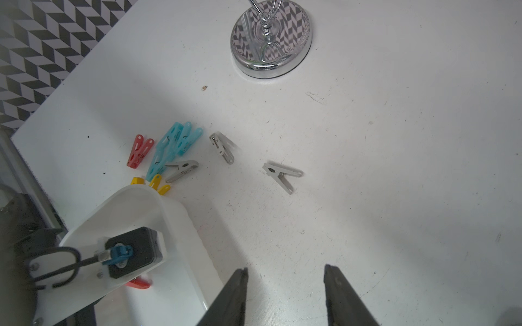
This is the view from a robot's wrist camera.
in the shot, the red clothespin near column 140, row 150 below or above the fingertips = above
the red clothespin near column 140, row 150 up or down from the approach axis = down
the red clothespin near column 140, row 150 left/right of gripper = left
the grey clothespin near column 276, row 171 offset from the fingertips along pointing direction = 7 in
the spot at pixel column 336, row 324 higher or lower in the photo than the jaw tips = lower
